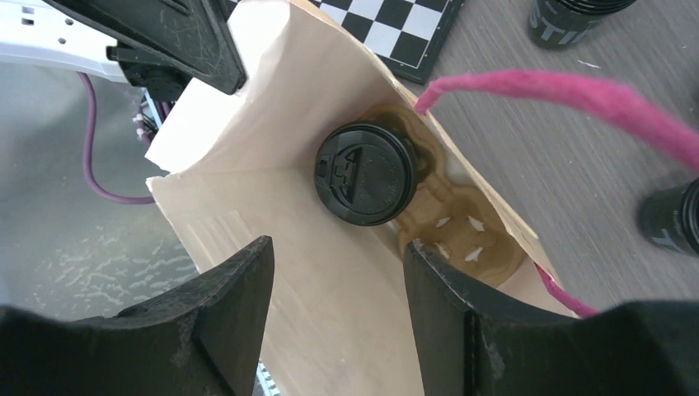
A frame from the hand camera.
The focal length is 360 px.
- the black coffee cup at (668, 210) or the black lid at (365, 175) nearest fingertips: The black lid
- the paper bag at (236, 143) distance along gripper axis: 0.074 m
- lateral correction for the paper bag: Left
